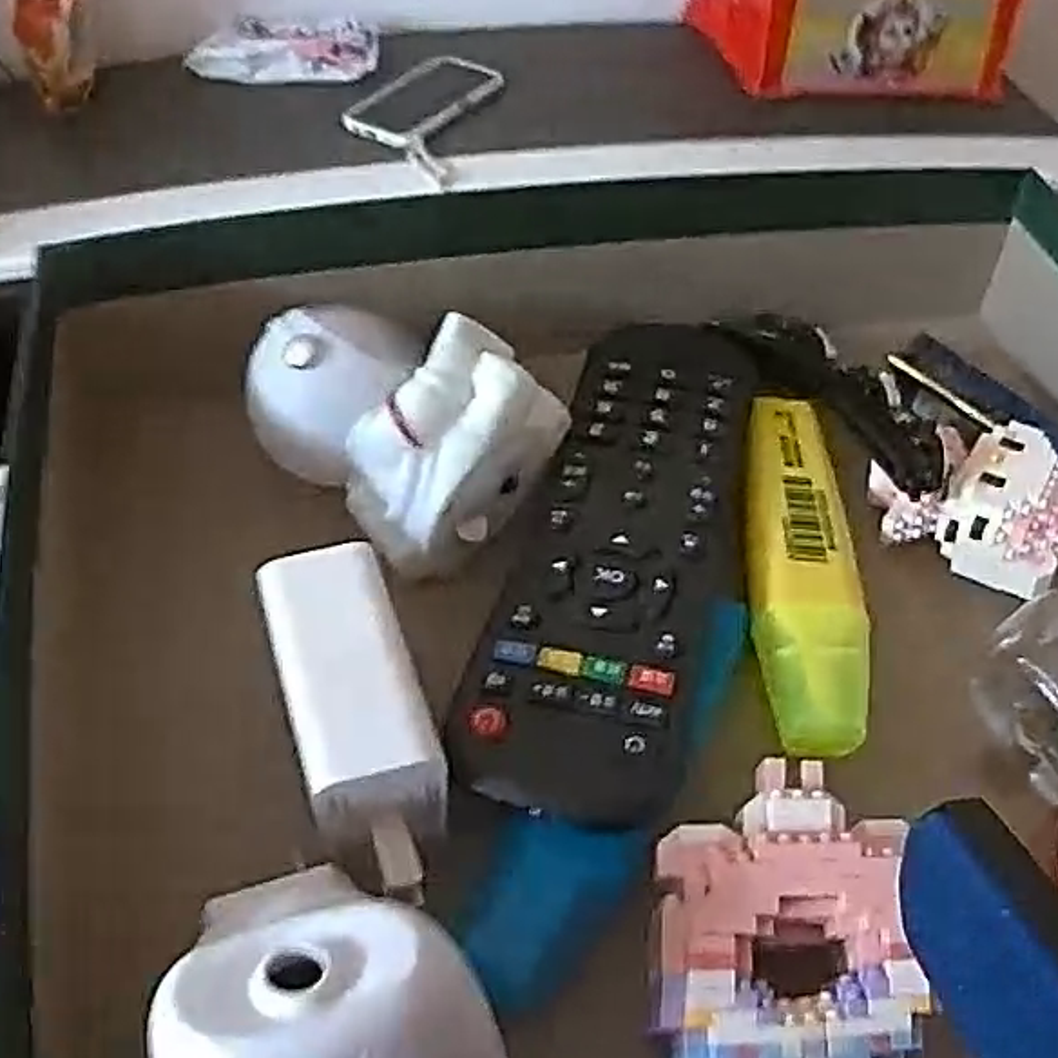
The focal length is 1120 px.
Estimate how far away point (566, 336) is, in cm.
29.6
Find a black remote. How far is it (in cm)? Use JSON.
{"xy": [605, 575], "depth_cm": 22.2}
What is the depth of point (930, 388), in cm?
27.7
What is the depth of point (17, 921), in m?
0.154
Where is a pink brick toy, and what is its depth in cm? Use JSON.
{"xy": [778, 966], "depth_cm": 17.0}
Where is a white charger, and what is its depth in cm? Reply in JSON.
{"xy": [346, 685], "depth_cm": 18.9}
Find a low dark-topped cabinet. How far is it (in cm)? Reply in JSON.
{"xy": [605, 95], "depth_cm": 104.8}
